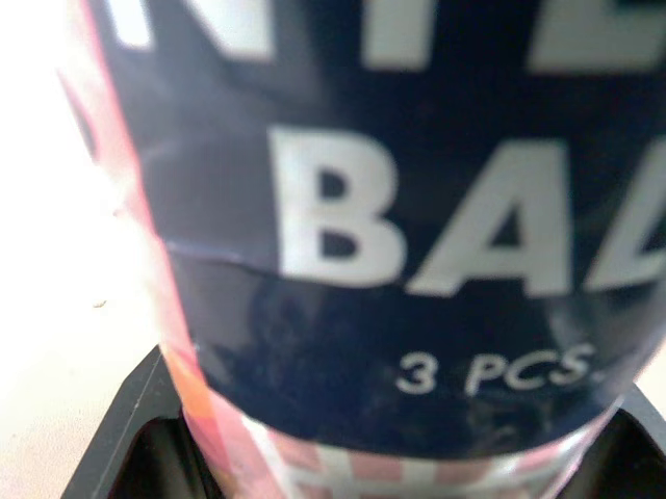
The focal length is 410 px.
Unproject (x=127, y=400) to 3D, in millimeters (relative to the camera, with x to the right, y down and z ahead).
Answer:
(-32, 24, 63)

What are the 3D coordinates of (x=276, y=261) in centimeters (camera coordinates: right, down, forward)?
(-0.6, 0.1, 4.4)

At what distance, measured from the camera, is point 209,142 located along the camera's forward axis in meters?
0.040

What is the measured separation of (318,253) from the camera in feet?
0.140

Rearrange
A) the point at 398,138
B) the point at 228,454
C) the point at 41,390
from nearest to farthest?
the point at 398,138 → the point at 228,454 → the point at 41,390

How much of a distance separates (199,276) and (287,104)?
2.2 cm

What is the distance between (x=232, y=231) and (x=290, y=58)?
1.8 centimetres

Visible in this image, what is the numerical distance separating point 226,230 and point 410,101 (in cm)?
2.3

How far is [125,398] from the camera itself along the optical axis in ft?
0.207

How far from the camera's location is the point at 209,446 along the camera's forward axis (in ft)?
0.199

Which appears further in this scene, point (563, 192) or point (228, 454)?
point (228, 454)

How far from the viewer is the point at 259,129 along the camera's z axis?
0.038 metres

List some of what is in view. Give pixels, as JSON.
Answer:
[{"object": "tube", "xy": [416, 260]}]

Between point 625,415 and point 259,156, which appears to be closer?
point 259,156

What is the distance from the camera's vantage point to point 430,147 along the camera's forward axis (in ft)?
0.119

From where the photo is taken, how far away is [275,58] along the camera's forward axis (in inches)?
1.38

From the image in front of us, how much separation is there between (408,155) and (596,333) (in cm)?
3.3

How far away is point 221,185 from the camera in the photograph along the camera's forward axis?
1.63 inches
